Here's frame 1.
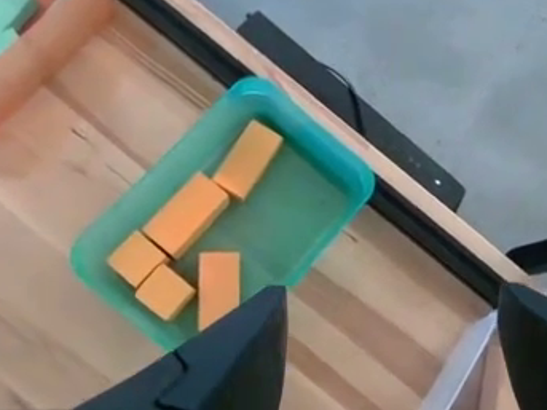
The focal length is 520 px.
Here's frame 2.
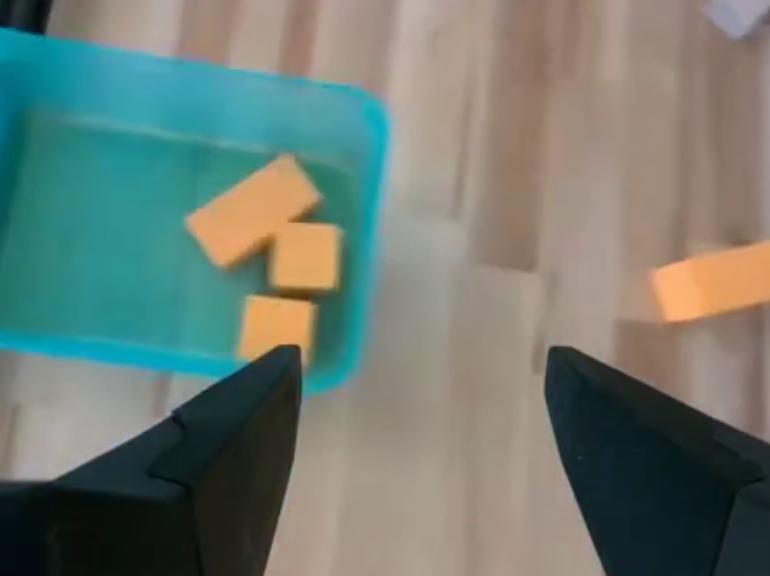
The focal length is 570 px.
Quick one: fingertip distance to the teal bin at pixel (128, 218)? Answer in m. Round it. 0.23m
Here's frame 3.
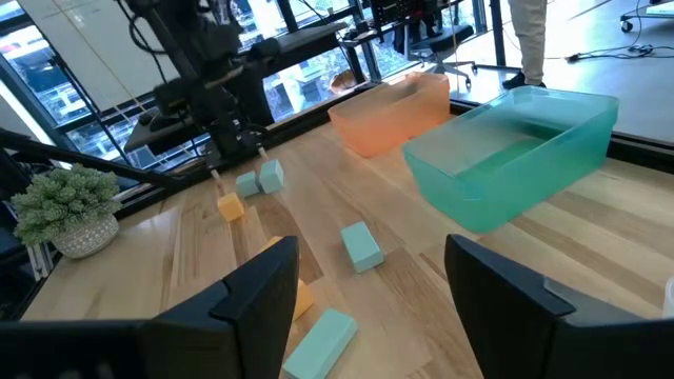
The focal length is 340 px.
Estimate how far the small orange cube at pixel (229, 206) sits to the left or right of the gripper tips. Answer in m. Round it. left by 0.18m
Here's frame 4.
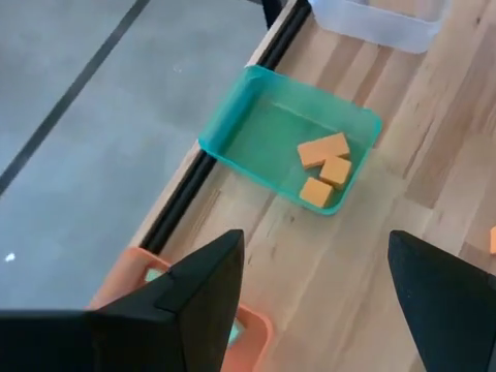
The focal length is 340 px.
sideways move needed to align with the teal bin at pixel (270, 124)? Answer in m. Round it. left by 0.04m
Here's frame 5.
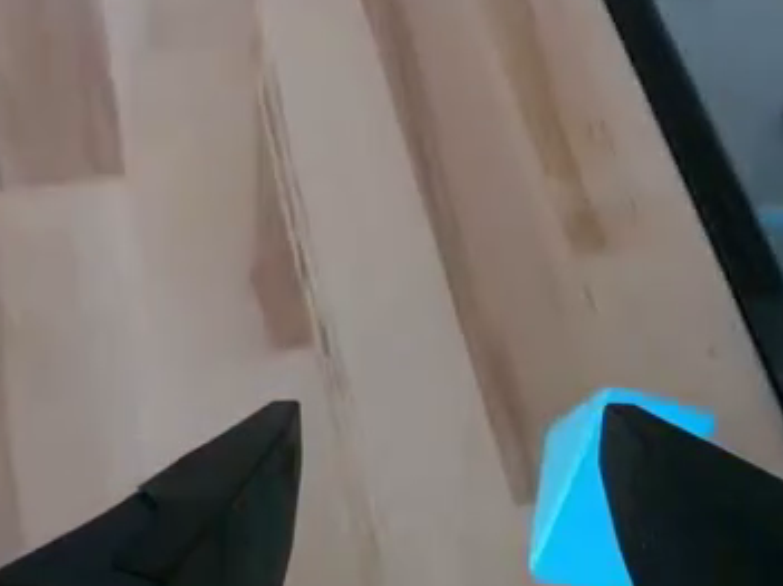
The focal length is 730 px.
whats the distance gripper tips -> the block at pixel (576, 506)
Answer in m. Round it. 0.09m
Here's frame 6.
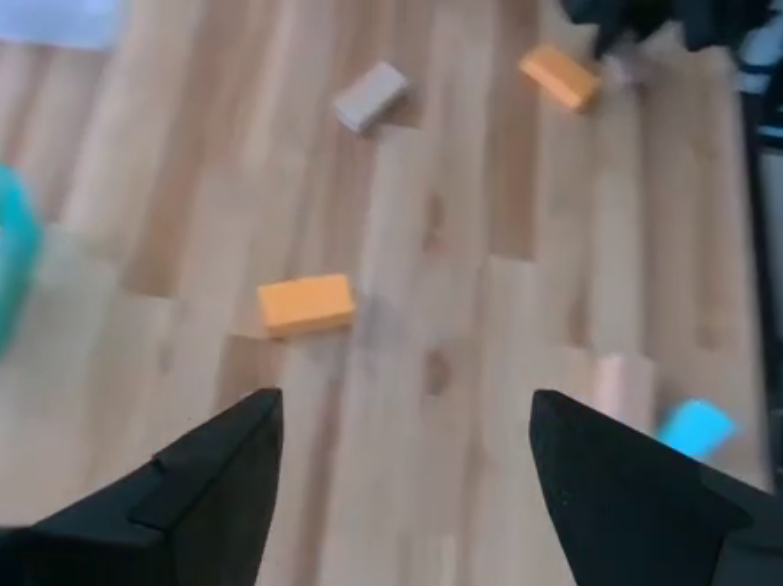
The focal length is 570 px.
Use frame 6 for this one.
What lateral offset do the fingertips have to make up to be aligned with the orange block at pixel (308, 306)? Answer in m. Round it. left by 0.05m
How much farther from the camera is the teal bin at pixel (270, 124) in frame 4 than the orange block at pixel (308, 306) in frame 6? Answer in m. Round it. 0.07m
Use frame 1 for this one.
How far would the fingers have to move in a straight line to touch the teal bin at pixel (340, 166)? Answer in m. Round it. 0.30m
